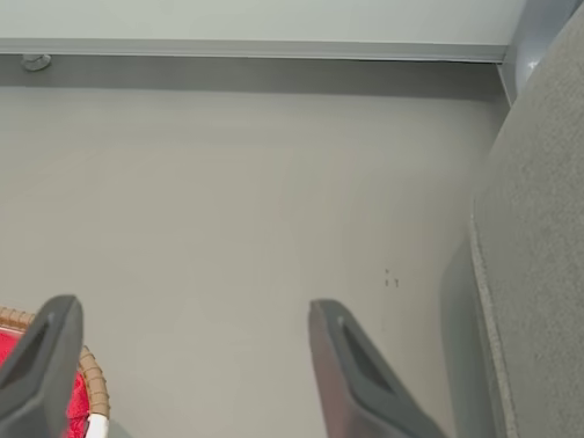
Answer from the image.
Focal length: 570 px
Is the point at (539, 340) farther from the camera than the point at (66, 123), or is it the other way around?
My answer is the point at (66, 123).
In this picture, how far from the camera is the point at (82, 14), in centimetres? No need to be exact.
Roughly 61 cm.
From the camera's point of view, is the point at (466, 14) more than 40 cm away?
yes
Depth difference? the point at (168, 45) vs. the point at (550, 374). Measure in centimetres. No need to be exact.
By about 34 cm.
The point at (547, 379) — depth, in centimetres? No need to be exact.
30 cm.
